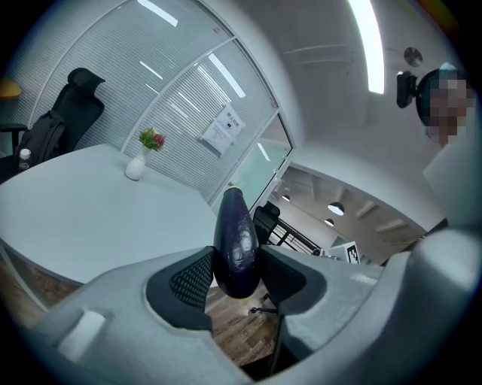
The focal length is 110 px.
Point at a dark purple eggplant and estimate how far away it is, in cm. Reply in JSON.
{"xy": [237, 244], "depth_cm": 10.3}
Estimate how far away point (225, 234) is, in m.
0.111
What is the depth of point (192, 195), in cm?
102.6
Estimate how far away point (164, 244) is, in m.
0.338
